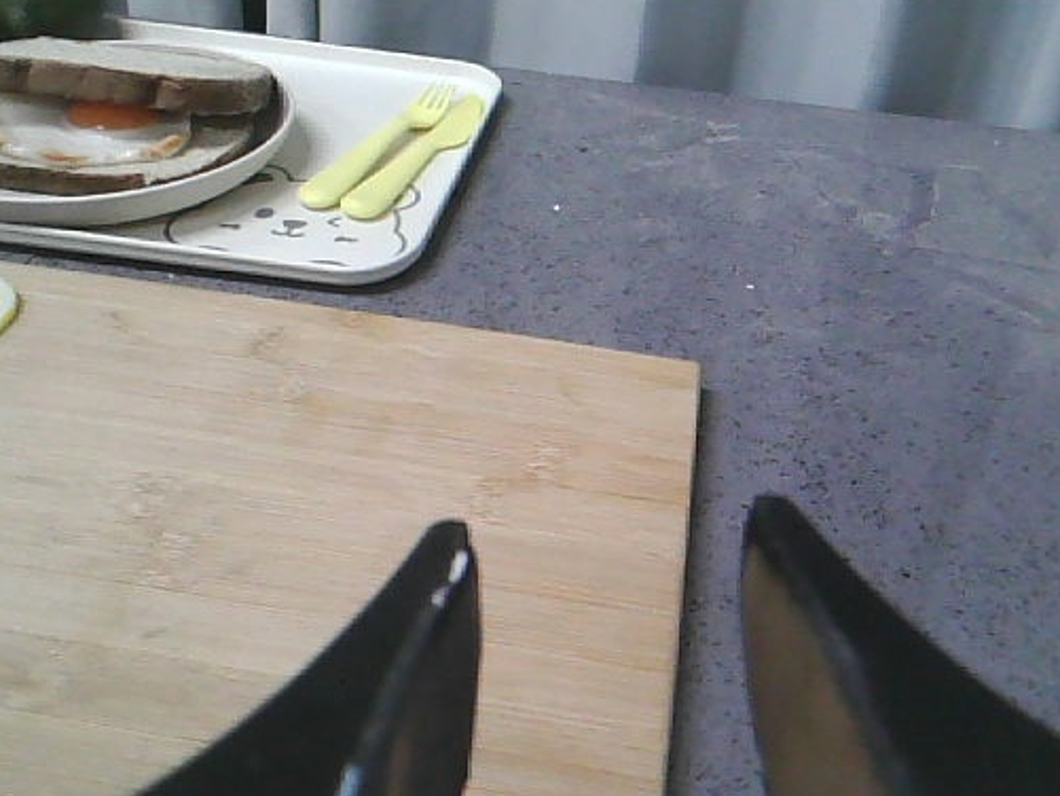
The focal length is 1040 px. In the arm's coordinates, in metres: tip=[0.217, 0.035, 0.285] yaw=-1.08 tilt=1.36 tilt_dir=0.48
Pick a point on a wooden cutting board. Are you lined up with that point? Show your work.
Wooden cutting board: at (290, 496)
Spot straight below the gripper: below the picture
Error right in the picture ≈ -0.100 m
Error up in the picture ≈ 0.177 m
Picture right, in the arm's axes = (cos(yaw), sin(yaw)) = (cos(-1.08), sin(-1.08)) = (0.471, -0.882)
Picture up, in the arm's axes = (-sin(yaw), cos(yaw)) = (0.882, 0.471)
Move = error right × picture right + error up × picture up = -0.100 × (0.471, -0.882) + 0.177 × (0.882, 0.471) = (0.109, 0.172) m
New position = tip + move = (0.217, 0.035) + (0.109, 0.172) = (0.326, 0.207) m
Distance to move = √(0.109² + 0.172²) = 0.204 m
Lined up (within 0.02 m)? 0.204 ≥ 0.02, so no
